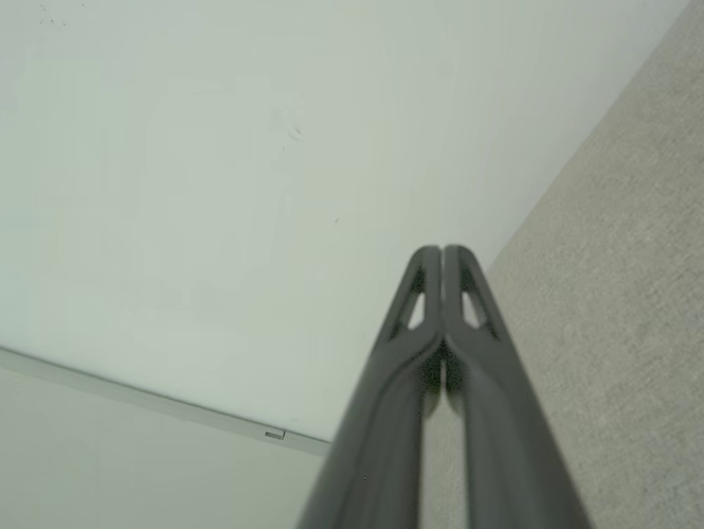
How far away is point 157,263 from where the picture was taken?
0.84m

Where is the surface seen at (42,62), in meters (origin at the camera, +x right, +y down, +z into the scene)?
(-0.364, -0.242, 0.659)

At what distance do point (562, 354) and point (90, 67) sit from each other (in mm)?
627

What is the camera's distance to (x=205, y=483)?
1038mm

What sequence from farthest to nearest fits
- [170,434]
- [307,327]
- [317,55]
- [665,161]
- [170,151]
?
1. [170,434]
2. [307,327]
3. [170,151]
4. [317,55]
5. [665,161]

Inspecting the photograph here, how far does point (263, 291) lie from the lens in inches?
33.19

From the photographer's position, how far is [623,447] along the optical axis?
0.758ft

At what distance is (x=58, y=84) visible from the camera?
67.4cm

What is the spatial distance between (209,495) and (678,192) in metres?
1.00

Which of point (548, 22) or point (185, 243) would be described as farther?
point (185, 243)

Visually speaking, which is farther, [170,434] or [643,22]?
[170,434]

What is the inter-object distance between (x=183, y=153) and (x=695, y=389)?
649 millimetres

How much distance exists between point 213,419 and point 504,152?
2.566 feet

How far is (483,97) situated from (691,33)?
28.7cm

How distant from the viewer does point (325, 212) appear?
2.372ft

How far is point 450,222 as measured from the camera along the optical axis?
693 millimetres

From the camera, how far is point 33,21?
2.062ft

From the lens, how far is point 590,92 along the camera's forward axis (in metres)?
0.54

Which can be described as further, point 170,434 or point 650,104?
point 170,434

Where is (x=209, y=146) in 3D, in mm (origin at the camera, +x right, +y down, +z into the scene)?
(-180, -152, 694)

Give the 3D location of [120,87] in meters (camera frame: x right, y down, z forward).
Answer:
(-0.276, -0.215, 0.662)

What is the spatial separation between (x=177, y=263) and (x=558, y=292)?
0.64m

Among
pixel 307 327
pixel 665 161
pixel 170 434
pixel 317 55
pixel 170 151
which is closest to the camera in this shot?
pixel 665 161
